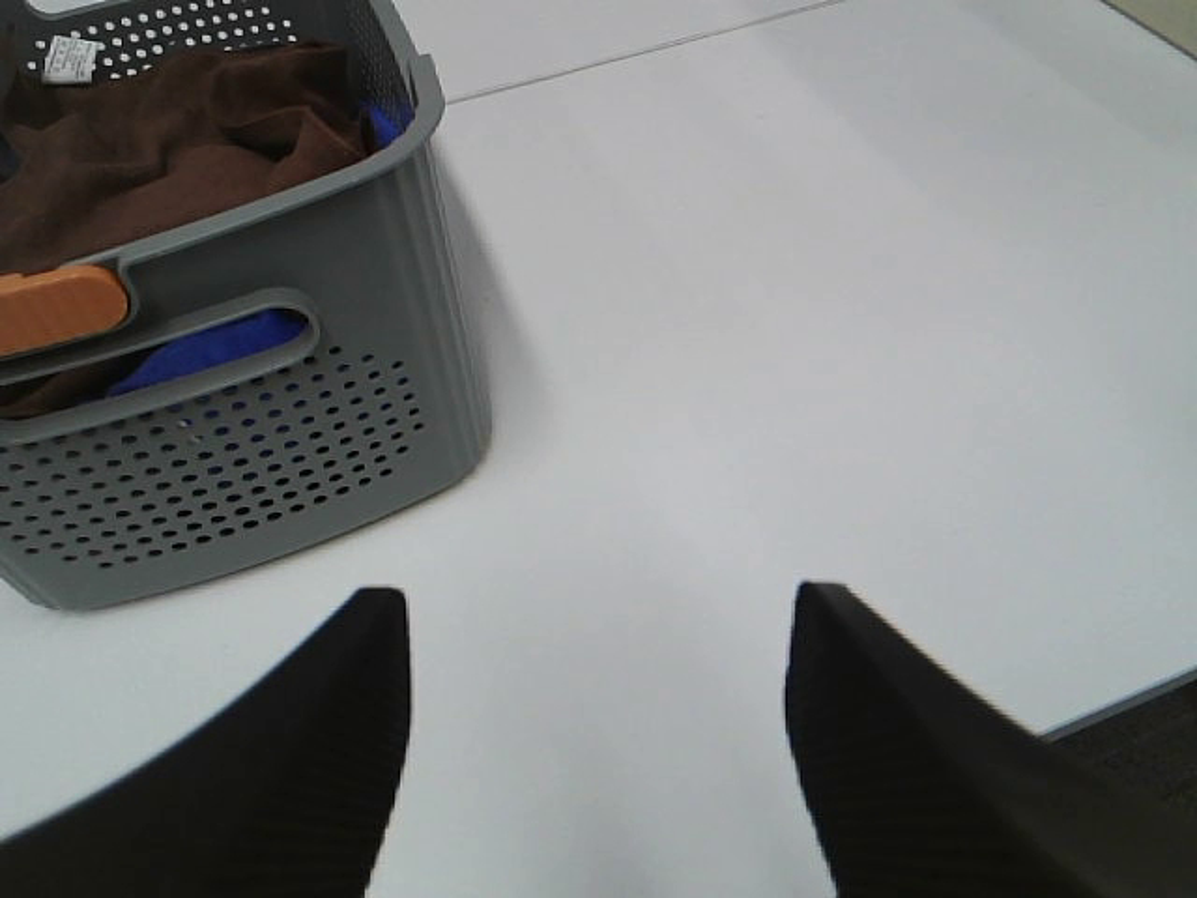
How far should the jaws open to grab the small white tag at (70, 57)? 1.2 inches
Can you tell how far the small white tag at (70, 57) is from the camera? 21.8 inches
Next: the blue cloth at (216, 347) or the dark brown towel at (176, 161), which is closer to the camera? the blue cloth
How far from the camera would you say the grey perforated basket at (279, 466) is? 15.3 inches
